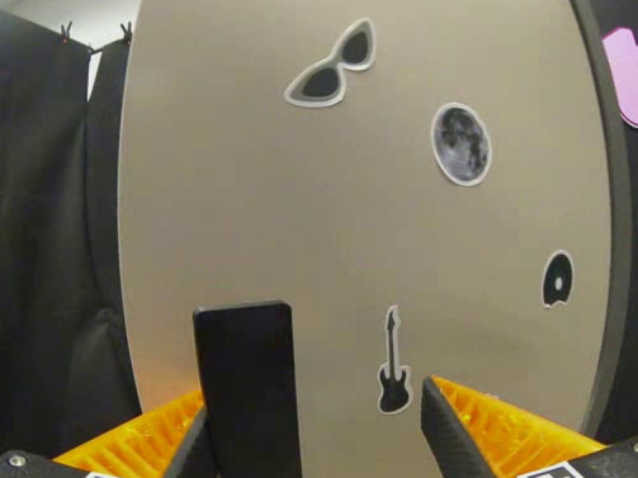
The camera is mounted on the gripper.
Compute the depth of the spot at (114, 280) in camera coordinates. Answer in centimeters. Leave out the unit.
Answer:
102.8
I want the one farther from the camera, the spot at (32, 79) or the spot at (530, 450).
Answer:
spot at (32, 79)
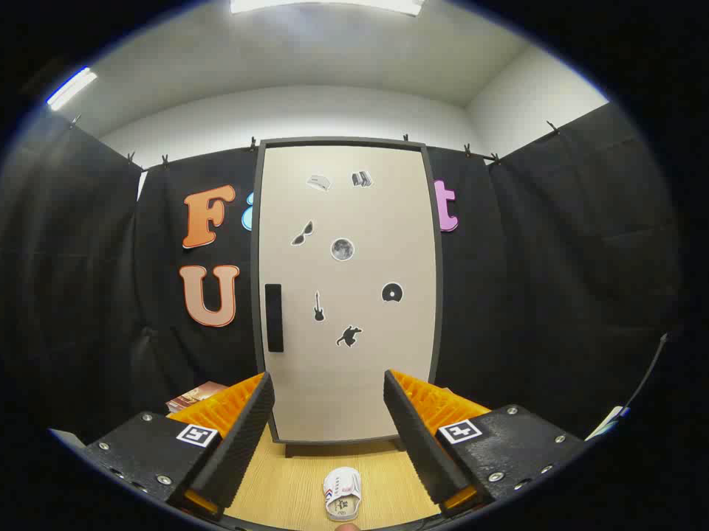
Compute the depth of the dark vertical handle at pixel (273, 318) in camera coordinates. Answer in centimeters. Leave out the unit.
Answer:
39.9
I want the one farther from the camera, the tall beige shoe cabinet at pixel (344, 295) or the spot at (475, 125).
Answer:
spot at (475, 125)
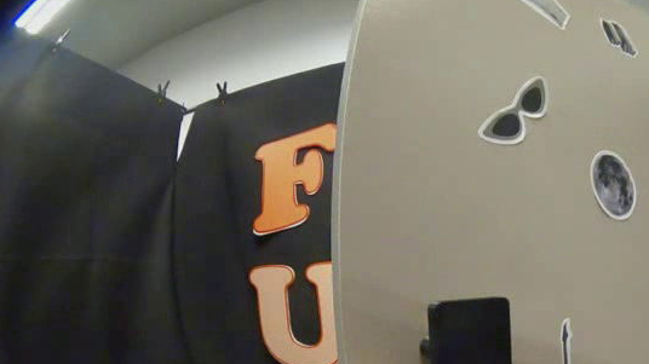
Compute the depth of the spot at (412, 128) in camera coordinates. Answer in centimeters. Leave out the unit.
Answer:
17.6
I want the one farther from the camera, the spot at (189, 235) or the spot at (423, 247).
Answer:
spot at (189, 235)
